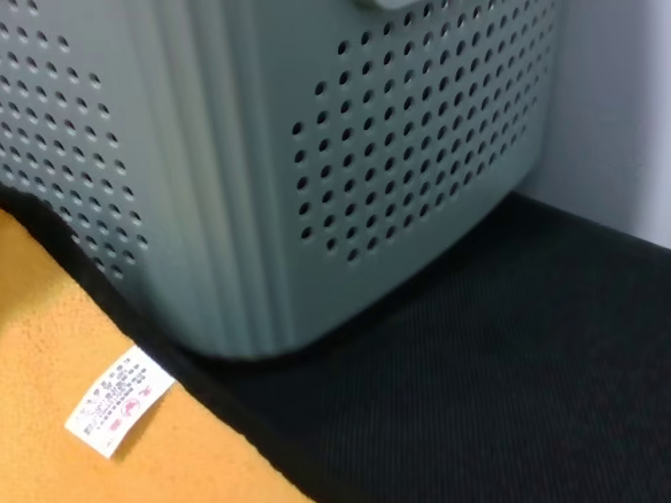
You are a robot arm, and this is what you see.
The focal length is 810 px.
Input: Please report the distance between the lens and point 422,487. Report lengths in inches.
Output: roughly 10.1 inches
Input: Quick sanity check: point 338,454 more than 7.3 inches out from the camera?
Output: yes
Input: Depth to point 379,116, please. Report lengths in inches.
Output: roughly 11.2 inches
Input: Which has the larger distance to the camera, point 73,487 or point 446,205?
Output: point 446,205
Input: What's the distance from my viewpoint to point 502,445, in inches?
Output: roughly 10.6 inches
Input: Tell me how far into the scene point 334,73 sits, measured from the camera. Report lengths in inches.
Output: roughly 10.2 inches
